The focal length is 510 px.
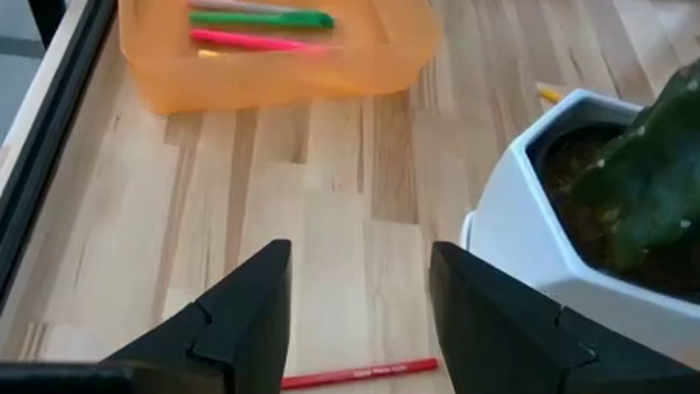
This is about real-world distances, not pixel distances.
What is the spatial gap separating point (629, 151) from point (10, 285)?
0.362 meters

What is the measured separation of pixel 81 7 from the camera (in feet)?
1.440

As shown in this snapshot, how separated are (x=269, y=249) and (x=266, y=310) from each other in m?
0.026

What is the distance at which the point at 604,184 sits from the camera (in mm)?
264

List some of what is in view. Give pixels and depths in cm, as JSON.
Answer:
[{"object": "red pencil", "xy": [358, 372], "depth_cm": 32.7}]

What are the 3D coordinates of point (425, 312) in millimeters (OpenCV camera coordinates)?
(52, 80, 359)

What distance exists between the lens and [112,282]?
0.324 m

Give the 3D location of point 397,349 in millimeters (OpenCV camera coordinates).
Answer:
(31, 101, 342)

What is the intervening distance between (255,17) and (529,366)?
45.6 centimetres

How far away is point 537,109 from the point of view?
0.486m

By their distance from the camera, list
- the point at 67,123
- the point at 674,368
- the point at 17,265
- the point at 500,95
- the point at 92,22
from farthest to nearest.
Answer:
the point at 500,95
the point at 92,22
the point at 67,123
the point at 17,265
the point at 674,368

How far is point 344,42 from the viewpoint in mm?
481

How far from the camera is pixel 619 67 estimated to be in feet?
1.779

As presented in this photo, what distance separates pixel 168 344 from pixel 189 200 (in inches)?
12.61

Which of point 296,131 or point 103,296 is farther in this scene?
point 296,131

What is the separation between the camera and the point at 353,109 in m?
0.441

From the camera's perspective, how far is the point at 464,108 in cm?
46.8

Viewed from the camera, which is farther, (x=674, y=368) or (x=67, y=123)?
(x=67, y=123)
